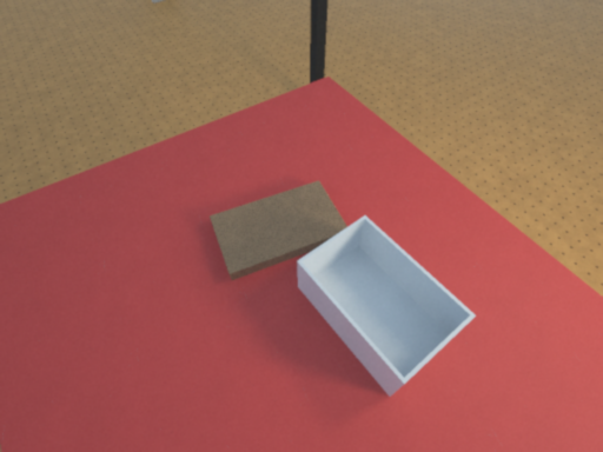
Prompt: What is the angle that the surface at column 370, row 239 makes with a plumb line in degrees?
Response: 0

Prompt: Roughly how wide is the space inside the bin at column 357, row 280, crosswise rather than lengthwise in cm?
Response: 14.0

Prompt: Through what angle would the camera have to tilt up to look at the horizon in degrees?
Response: 55

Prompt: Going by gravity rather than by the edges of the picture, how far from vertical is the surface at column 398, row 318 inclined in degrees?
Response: 90

